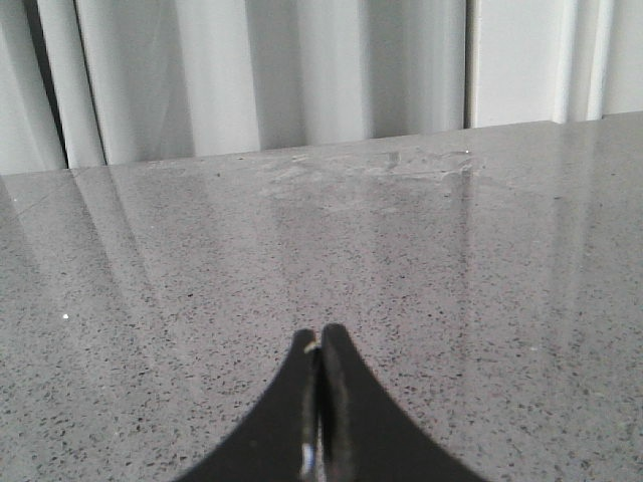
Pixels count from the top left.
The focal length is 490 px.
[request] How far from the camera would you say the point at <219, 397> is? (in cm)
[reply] approximately 23.3 centimetres
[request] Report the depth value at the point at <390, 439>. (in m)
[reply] approximately 0.070 metres
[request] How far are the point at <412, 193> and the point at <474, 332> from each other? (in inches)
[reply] approximately 9.2 inches
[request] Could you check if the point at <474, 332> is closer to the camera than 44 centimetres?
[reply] yep
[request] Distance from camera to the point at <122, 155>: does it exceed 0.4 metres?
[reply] yep
